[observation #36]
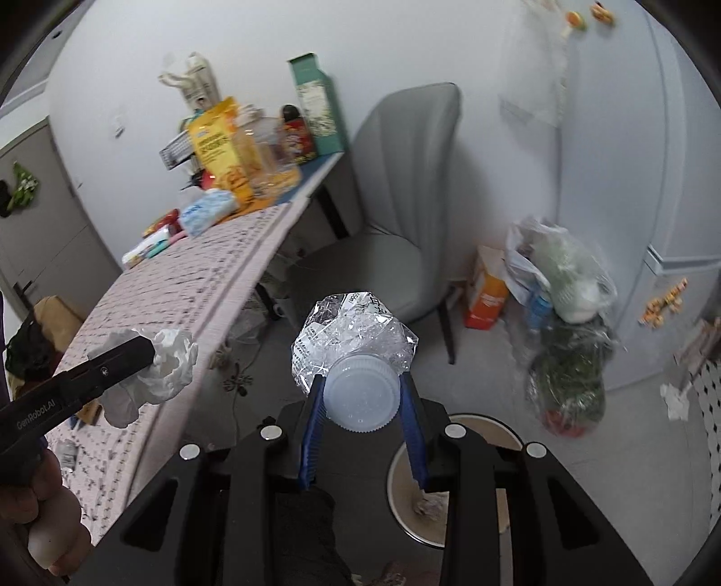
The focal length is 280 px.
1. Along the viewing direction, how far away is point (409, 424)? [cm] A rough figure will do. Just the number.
9
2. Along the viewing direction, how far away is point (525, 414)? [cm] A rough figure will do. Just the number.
81
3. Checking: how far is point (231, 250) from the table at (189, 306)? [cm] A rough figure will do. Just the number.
13
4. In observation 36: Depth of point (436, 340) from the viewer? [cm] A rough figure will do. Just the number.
111
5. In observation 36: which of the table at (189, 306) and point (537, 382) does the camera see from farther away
point (537, 382)
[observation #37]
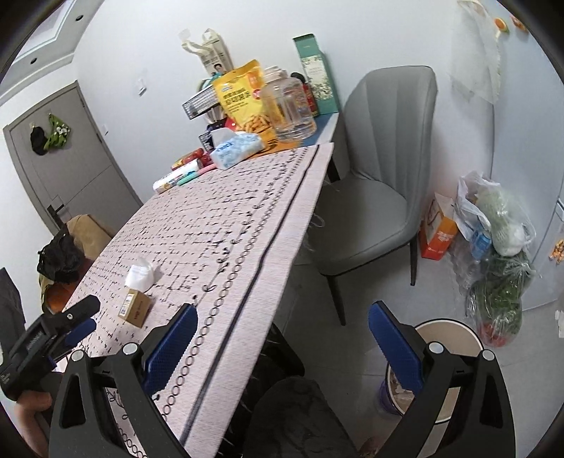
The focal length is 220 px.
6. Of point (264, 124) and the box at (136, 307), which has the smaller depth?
box at (136, 307)
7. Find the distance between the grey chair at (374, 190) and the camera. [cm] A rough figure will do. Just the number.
80
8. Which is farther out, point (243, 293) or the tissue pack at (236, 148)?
tissue pack at (236, 148)
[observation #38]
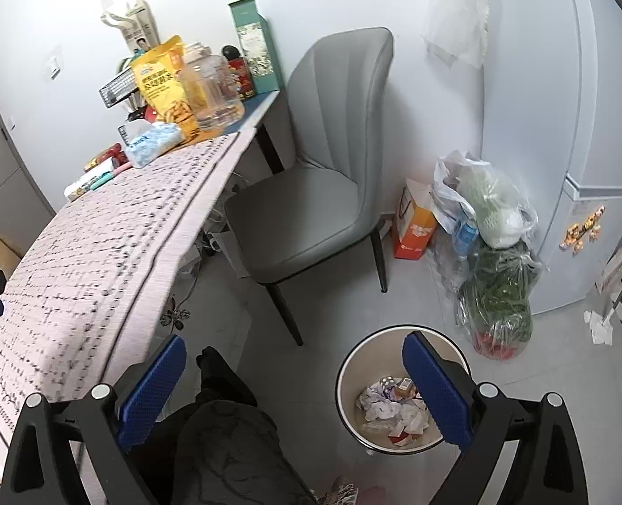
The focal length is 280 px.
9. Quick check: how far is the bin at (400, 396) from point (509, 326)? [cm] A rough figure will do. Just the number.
42
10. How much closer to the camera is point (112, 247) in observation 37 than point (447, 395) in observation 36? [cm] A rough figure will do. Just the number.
41
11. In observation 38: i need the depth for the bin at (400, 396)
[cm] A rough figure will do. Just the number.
61
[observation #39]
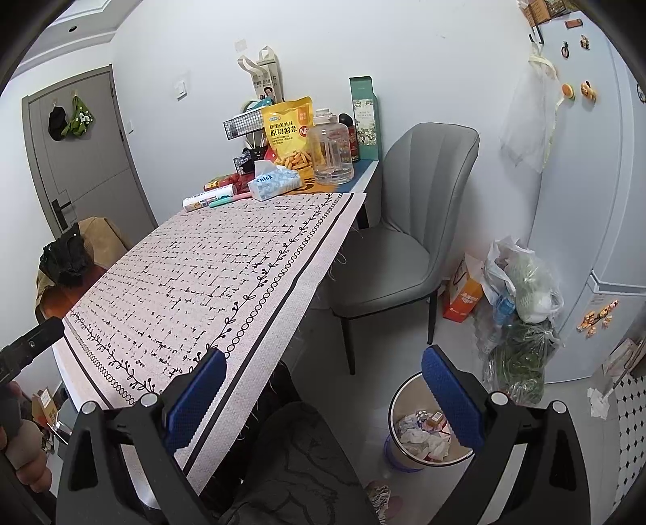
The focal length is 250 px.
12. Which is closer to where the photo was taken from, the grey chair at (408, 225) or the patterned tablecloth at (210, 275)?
patterned tablecloth
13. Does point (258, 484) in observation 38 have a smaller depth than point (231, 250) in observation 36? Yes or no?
Yes.
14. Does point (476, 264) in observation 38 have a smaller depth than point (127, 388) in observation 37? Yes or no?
No.
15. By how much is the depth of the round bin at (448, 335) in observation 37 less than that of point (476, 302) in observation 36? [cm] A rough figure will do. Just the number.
62
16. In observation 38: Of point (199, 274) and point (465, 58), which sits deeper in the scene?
point (199, 274)
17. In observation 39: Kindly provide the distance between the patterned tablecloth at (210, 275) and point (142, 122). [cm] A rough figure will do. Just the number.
187
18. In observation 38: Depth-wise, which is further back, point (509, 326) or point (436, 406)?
point (509, 326)
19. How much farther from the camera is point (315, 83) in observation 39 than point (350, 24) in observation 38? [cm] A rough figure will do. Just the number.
18
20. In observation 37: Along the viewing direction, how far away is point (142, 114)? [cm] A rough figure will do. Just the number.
112
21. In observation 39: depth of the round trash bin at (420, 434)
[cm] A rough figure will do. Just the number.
59
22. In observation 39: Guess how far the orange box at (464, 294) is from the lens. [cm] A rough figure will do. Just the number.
104
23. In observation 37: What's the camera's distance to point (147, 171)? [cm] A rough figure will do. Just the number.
155
